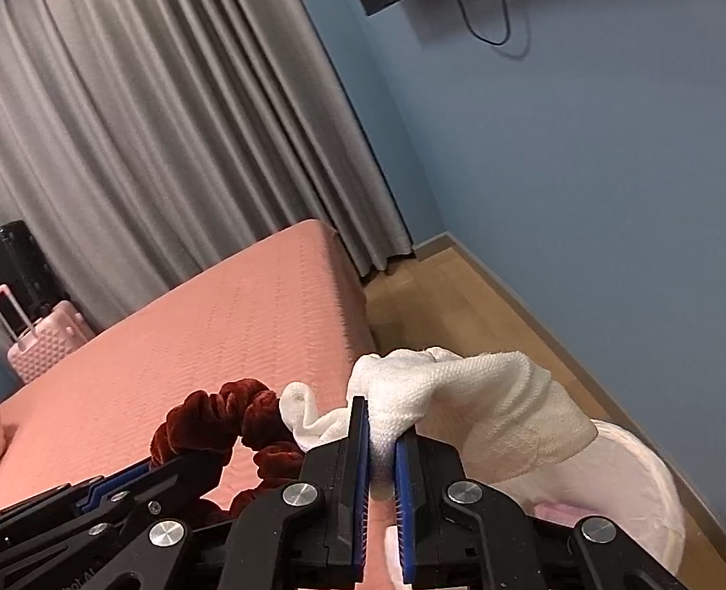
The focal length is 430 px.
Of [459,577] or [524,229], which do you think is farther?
[524,229]

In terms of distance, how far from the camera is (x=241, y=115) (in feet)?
5.035

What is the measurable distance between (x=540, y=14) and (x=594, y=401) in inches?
33.81

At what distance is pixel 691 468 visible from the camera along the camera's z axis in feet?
1.884

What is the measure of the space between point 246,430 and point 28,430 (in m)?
1.420

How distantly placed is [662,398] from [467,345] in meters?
0.738

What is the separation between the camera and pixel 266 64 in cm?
149.3

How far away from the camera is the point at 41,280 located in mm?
1599

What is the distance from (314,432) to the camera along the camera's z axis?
13.6 cm

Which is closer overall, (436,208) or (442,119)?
(442,119)

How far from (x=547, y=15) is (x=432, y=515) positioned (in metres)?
0.638

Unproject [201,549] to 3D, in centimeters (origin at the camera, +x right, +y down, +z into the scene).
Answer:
(-3.2, 4.9, 6.8)

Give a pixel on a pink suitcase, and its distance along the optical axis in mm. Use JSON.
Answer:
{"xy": [48, 335], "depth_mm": 1558}

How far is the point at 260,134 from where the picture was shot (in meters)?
1.604

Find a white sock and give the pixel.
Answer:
(476, 404)

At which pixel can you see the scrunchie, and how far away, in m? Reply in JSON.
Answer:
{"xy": [228, 404], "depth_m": 0.162}

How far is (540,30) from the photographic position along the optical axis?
0.505m

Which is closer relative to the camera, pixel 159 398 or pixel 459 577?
pixel 459 577

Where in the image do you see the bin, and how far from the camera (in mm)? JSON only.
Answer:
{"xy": [648, 487], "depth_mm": 284}

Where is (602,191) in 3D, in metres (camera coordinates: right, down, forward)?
(0.377, -0.167, 0.589)

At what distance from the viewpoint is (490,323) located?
4.461ft
